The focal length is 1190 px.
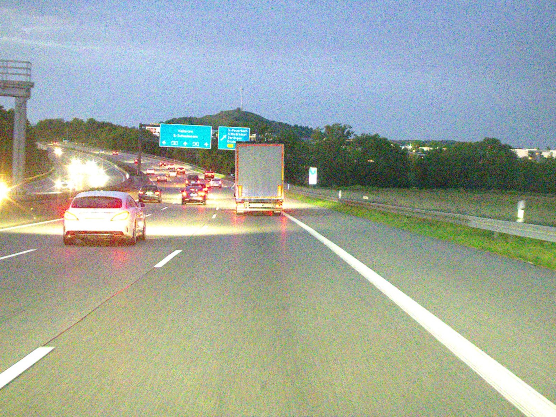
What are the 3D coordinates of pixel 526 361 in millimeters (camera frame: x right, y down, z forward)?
(2178, 1336, 10415)

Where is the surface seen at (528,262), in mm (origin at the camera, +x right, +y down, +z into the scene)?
(5067, 1095, 24064)

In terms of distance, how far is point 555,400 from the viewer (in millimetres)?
8574

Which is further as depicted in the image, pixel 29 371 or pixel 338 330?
pixel 338 330

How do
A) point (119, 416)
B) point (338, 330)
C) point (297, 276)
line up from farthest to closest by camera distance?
point (297, 276)
point (338, 330)
point (119, 416)

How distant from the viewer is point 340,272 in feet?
69.5

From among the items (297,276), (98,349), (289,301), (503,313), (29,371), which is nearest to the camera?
(29,371)

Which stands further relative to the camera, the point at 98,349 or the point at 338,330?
the point at 338,330

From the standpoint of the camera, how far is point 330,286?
18121 mm

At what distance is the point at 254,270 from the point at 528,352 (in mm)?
10782

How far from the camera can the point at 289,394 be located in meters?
8.78

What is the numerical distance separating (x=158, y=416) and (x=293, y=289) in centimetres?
985

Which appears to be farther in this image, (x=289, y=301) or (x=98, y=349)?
(x=289, y=301)

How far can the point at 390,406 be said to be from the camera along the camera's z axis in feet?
27.6

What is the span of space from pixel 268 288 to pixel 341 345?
6.33 meters

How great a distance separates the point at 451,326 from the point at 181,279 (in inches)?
282

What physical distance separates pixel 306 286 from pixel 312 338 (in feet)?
19.8

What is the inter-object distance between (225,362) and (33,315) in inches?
168

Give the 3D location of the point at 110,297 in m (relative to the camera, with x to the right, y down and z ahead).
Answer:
(-2.27, 1.20, 16.18)

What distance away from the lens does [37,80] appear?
189 feet

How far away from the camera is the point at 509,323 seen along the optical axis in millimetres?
13505

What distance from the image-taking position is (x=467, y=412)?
8100 millimetres

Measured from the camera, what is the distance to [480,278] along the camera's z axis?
19978 mm
